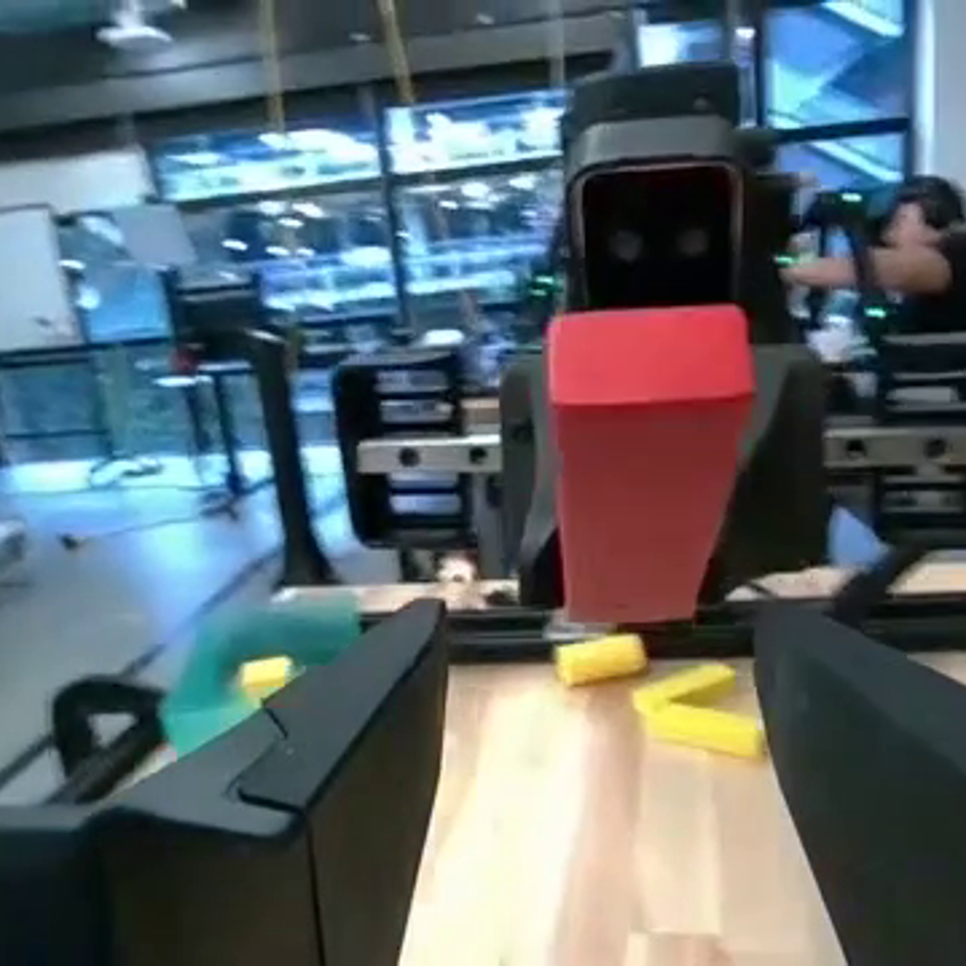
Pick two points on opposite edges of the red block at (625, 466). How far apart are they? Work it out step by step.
Physical size ~ 2.4 cm
Edge pixels: (559, 471), (738, 458)
Size in the image = sqrt((738 - 559)**2 + (471 - 458)**2) = 179 px
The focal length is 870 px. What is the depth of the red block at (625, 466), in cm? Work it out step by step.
Distance from the camera = focal length * physical size / size in the image = 870 * 2.4 / 179 = 11.7 cm
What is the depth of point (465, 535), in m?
0.25
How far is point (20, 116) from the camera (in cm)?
445.1
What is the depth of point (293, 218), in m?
4.39
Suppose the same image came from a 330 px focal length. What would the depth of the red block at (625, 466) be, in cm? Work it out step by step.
Distance from the camera = focal length * physical size / size in the image = 330 * 2.4 / 179 = 4.4 cm
